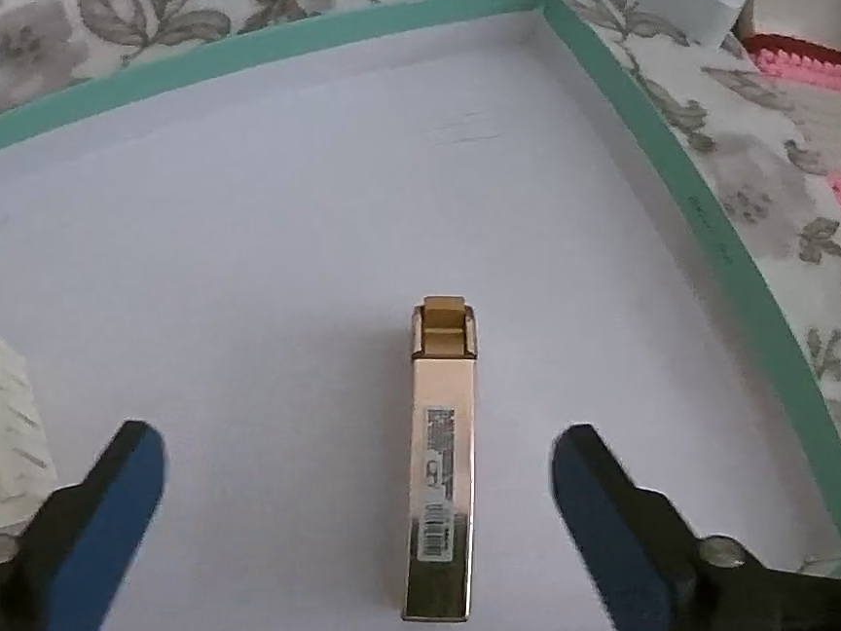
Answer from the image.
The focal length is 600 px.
[request] in this photo, which way does the tray at pixel (208, 241) have to slide to end up at the gold lighter: right or left?
[reply] right
[request] Does the gold lighter have a width above 3 centimetres? Yes or no?
[reply] no
